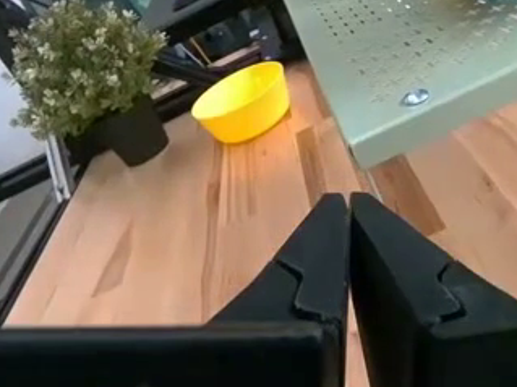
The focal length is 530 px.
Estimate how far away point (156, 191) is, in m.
0.598
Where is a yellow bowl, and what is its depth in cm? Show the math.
Position in the image: (239, 123)
Endpoints: (203, 125), (285, 84)
Size in the image = sqrt((285 - 203)^2 + (125 - 84)^2) = 92 px
Actual size: about 10.5 cm
Depth = focal length * actual size / size in the image = 530 * 10.5 / 92 = 60.5 cm
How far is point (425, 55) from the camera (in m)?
0.211
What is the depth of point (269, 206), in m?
0.465
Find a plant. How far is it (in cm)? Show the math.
Position in the image: (85, 49)
Endpoints: (50, 7), (105, 114)
Size in the image = sqrt((105 - 50)^2 + (114 - 7)^2) = 120 px
Actual size: about 14.1 cm
Depth = focal length * actual size / size in the image = 530 * 14.1 / 120 = 62.3 cm
